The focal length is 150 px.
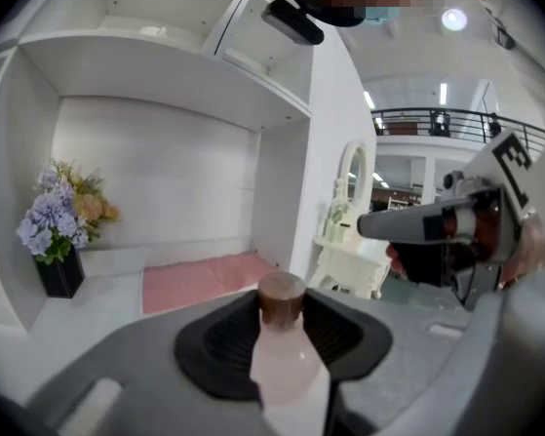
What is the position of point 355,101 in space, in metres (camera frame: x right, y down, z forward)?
(0.814, -1.144, 1.109)

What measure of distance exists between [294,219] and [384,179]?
22.238ft

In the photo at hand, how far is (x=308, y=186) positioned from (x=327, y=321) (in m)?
0.802

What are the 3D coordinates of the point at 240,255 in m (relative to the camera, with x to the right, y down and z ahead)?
(-0.125, 0.144, 0.553)

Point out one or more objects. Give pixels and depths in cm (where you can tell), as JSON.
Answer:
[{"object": "white dressing table", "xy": [353, 257], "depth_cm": 79.2}, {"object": "brown cap", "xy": [280, 297], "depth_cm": 9.1}, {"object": "small container", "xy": [284, 366]}, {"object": "pink mat", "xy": [201, 283], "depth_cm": 35.4}]

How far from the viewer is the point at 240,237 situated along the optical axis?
0.574 meters

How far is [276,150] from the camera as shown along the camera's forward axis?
1.560 ft

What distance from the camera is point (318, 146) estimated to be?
810 mm

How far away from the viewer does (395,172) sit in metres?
4.254

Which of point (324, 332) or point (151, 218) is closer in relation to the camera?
point (324, 332)

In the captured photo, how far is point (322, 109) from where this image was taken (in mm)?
770

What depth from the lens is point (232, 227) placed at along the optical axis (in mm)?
550

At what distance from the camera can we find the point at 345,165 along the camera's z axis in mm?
1021

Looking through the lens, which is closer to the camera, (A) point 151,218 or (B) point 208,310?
(B) point 208,310

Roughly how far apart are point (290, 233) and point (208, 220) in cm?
28.0

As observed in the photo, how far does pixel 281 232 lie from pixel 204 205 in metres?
0.271

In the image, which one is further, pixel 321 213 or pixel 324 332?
pixel 321 213

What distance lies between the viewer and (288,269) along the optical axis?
1.469 feet
